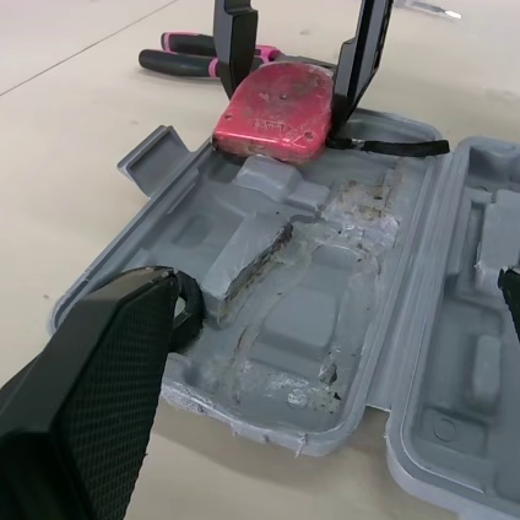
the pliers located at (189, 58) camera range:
36.2 cm
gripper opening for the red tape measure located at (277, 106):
5.6 cm
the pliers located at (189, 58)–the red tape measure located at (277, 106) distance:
13.9 cm
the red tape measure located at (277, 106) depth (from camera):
26.2 cm
